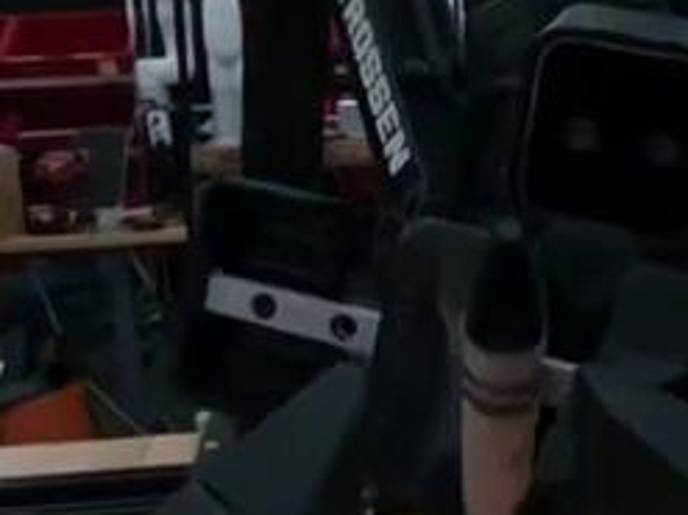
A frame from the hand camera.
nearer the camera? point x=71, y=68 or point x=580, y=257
Point x=580, y=257, I think.
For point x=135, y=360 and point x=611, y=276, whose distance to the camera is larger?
Point x=135, y=360, it's more distant.
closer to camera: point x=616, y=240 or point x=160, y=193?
Point x=616, y=240 is in front.
